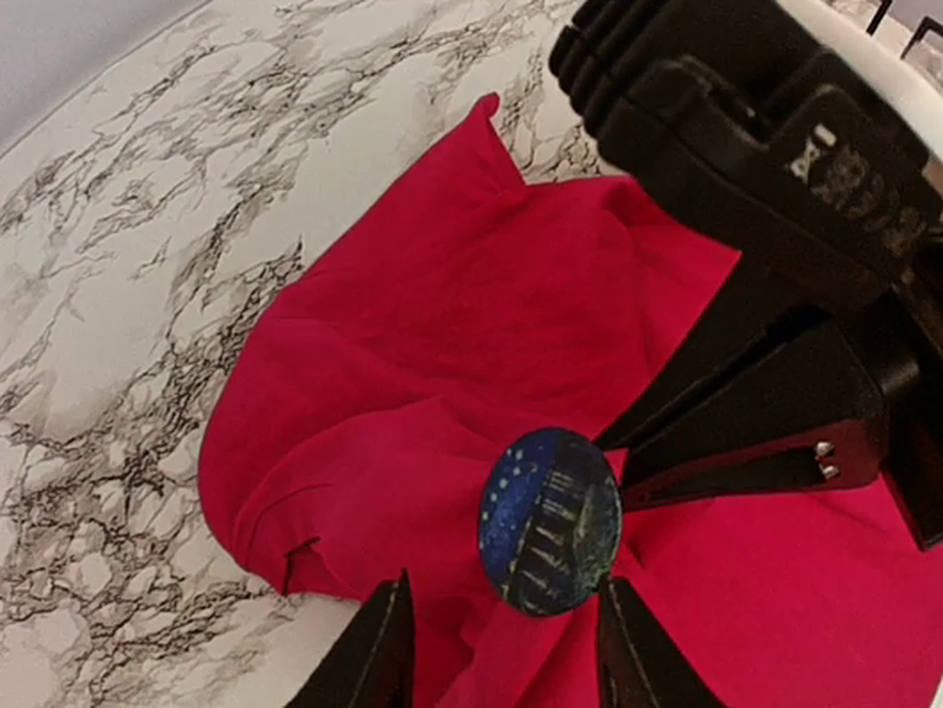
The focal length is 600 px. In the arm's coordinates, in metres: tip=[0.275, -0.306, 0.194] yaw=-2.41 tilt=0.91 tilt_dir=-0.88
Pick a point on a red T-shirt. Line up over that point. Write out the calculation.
Red T-shirt: pixel (435, 335)
Where the gripper would land: (497, 601)
Gap right in the picture ≈ -0.027 m
Gap up in the picture ≈ 0.130 m
Picture right, in the arm's axes = (cos(yaw), sin(yaw)) = (cos(-2.41), sin(-2.41)) = (-0.744, -0.668)
Picture up, in the arm's axes = (-sin(yaw), cos(yaw)) = (0.668, -0.744)
Move = gap right × picture right + gap up × picture up = -0.027 × (-0.744, -0.668) + 0.130 × (0.668, -0.744) = (0.107, -0.079) m
Goal = tip + move = (0.275, -0.306) + (0.107, -0.079) = (0.382, -0.385) m
Distance to move = √(0.107² + (-0.079)²) = 0.133 m
Lined up before moving (within 0.02 m)? 0.133 ≥ 0.02, so no
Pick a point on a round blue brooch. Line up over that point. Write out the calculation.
Round blue brooch: pixel (550, 522)
Where the gripper would land: (497, 601)
Gap right in the picture ≈ 0.012 m
Gap up in the picture ≈ 0.018 m
Picture right, in the arm's axes = (cos(yaw), sin(yaw)) = (cos(-2.41), sin(-2.41)) = (-0.744, -0.668)
Picture up, in the arm's axes = (-sin(yaw), cos(yaw)) = (0.668, -0.744)
Move = gap right × picture right + gap up × picture up = 0.012 × (-0.744, -0.668) + 0.018 × (0.668, -0.744) = (0.003, -0.021) m
Goal = tip + move = (0.275, -0.306) + (0.003, -0.021) = (0.278, -0.327) m
Distance to move = √(0.003² + (-0.021)²) = 0.021 m
Lined up before moving (within 0.02 m)? 0.021 ≥ 0.02, so no
